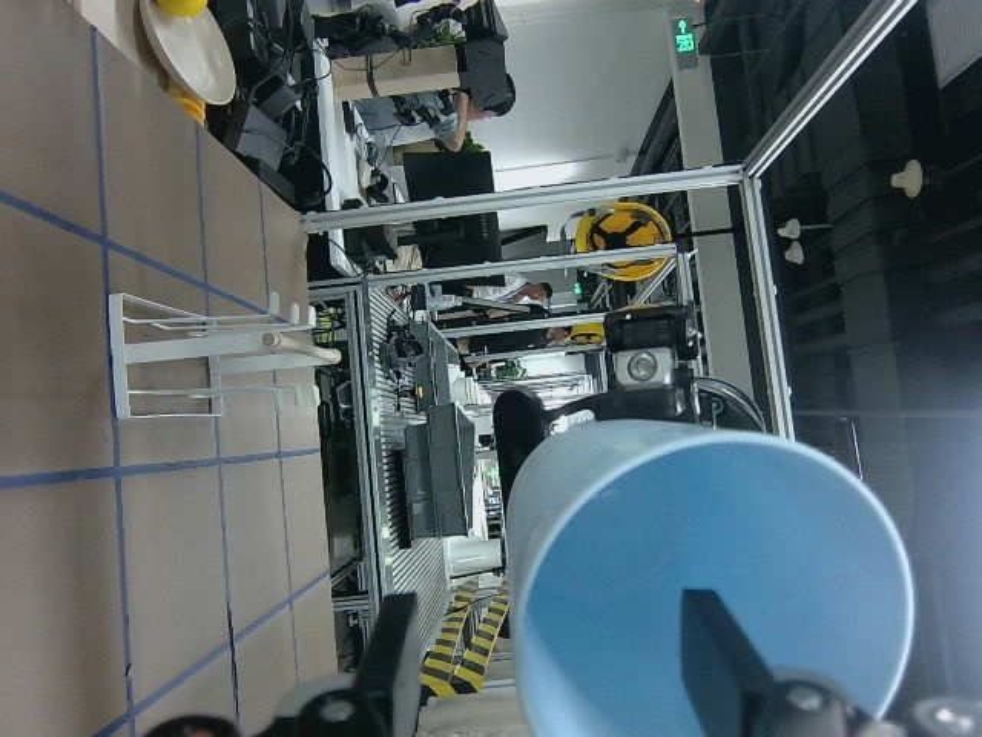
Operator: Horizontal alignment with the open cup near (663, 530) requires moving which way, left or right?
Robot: Hmm, right.
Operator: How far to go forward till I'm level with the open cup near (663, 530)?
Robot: That'd be 2.5 inches.
